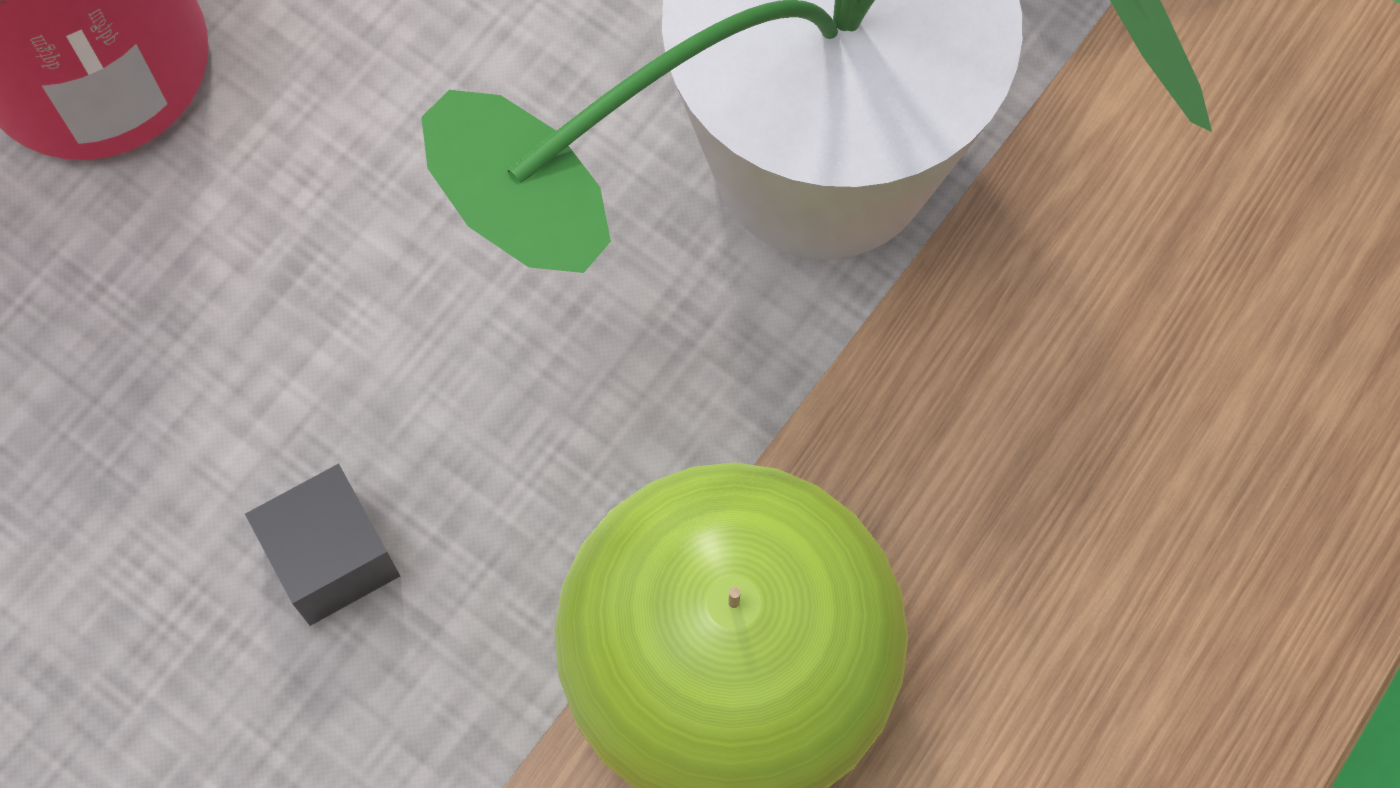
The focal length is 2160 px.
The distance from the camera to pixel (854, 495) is 56.7 cm.
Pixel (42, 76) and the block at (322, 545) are 13.7 cm apart.
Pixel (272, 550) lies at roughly 53.4 cm from the camera.
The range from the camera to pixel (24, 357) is 57.7 cm.
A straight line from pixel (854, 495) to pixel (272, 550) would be 15.0 cm long.
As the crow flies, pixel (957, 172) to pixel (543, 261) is 20.0 cm.
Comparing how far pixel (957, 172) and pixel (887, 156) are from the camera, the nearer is pixel (887, 156).
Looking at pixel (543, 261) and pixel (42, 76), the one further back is pixel (42, 76).
